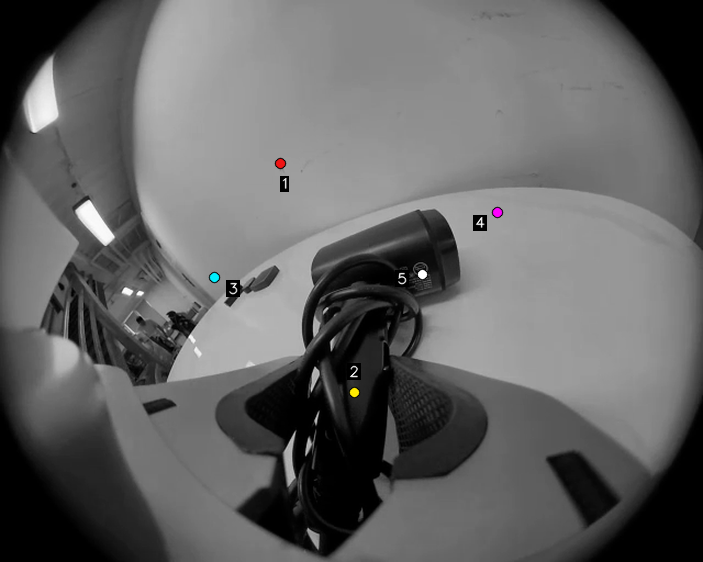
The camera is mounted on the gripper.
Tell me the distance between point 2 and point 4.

280 mm or so.

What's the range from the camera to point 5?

Roughly 129 mm from the viewpoint.

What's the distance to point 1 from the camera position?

Maybe 382 mm.

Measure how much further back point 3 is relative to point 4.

Approximately 960 mm.

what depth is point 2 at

84 mm.

